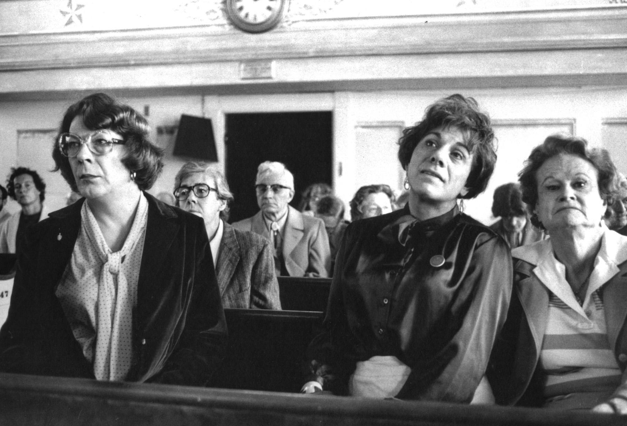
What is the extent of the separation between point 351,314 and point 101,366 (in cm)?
60

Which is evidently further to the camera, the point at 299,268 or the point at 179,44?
the point at 179,44

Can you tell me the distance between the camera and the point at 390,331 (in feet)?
4.26

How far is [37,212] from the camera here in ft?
8.79

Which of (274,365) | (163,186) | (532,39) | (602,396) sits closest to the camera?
(602,396)

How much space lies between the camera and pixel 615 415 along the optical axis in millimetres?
740

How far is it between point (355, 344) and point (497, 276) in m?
0.36

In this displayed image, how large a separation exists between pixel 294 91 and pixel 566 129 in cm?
224

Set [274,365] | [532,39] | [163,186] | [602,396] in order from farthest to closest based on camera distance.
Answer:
[163,186] > [532,39] > [274,365] > [602,396]

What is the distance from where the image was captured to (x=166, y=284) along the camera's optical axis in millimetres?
1392

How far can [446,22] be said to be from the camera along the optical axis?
4.40m

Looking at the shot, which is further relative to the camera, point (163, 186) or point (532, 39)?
point (163, 186)

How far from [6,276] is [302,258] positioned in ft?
4.60

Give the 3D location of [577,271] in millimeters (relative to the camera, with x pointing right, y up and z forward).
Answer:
(641, -143, 1389)

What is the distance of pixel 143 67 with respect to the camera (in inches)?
190

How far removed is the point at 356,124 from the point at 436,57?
34.5 inches

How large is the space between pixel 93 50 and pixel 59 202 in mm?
1312

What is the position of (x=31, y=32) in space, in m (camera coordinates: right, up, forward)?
(-1.98, 1.27, 4.12)

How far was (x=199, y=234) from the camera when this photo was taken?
1.49 m

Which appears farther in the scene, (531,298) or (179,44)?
(179,44)

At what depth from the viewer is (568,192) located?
1.39 metres

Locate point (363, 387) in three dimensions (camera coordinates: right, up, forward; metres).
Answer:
(0.11, -0.40, 1.31)

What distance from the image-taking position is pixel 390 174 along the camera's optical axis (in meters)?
4.86
